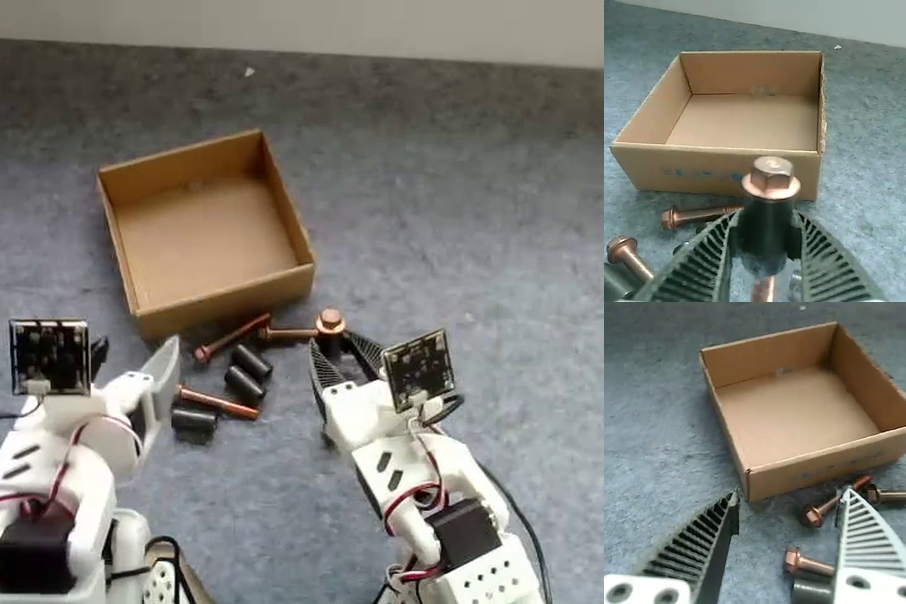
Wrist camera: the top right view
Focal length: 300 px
Width-wise, the open brown cardboard box at (x=697, y=170) comes in at 16 centimetres.
The short black cylindrical sleeve at (x=764, y=210) has a depth from the camera of 10 centimetres.
In terms of distance to the camera, between the open brown cardboard box at (x=697, y=170) and the copper-coloured hex-headed bolt at (x=771, y=179) the larger belongs to the open brown cardboard box.
